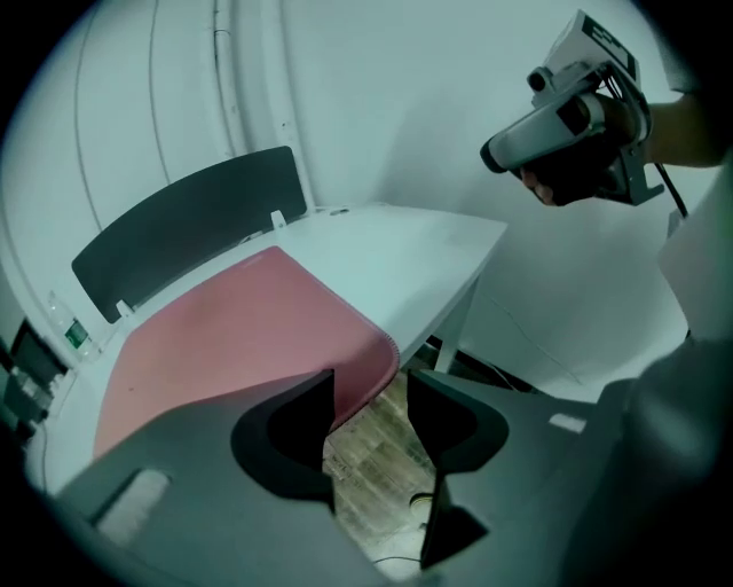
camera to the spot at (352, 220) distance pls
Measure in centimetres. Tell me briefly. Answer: The range from the camera to the spot at (352, 220) is 44.1 cm.
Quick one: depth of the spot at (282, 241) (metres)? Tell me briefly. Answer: From where the picture was taken, the spot at (282, 241) is about 0.403 m away.
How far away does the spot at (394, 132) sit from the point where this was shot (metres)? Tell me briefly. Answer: The estimated depth of the spot at (394, 132) from the camera is 0.418 m.
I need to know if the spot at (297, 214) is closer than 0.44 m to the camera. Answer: no
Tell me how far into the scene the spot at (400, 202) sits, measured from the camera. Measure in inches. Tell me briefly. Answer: Measured from the camera, the spot at (400, 202) is 21.5 in away.
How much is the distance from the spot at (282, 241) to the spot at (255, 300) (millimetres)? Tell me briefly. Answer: The spot at (255, 300) lies at a distance from the spot at (282, 241) of about 245 mm.
